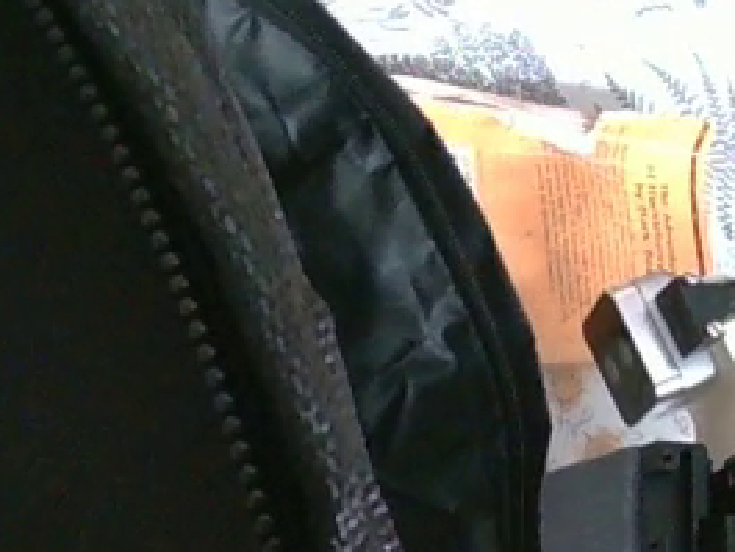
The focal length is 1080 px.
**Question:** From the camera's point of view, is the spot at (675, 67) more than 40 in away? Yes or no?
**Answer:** No

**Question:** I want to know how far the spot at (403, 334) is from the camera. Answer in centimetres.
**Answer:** 27.7 cm

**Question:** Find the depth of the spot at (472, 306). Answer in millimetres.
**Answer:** 270 mm

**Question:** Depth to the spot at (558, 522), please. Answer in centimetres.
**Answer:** 29.5 cm

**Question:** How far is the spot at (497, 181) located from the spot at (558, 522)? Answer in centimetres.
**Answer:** 16.6 cm

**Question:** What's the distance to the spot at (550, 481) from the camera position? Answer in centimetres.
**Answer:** 30.0 cm

